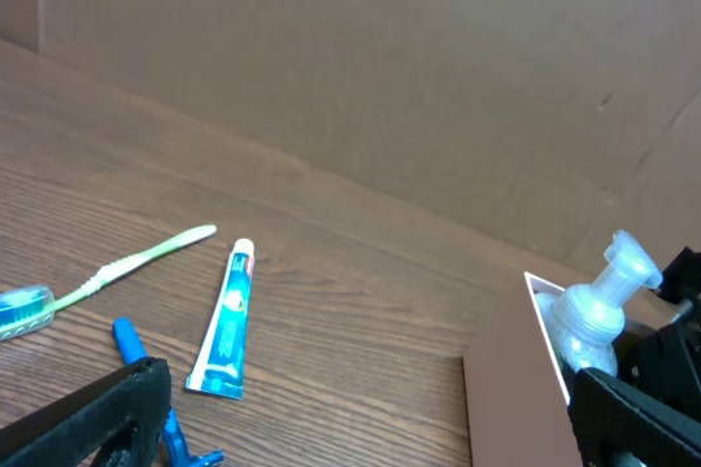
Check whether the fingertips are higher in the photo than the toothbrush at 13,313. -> no
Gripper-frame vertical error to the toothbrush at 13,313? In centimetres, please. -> down: 7.1 centimetres
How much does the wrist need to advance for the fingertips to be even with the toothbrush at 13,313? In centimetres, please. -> approximately 12.0 centimetres
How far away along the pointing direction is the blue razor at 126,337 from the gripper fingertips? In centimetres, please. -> approximately 12.9 centimetres
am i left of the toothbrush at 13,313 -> no
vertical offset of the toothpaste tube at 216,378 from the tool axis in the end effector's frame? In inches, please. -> down: 4.8 inches
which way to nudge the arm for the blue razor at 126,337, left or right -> left
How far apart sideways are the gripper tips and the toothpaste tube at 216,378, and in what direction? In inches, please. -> left: 3.7 inches
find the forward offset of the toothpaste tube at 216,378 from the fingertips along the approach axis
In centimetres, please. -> approximately 12.3 centimetres
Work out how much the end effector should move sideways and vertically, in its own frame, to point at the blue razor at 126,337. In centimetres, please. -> left: 14.6 centimetres, down: 9.5 centimetres
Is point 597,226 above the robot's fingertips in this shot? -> yes
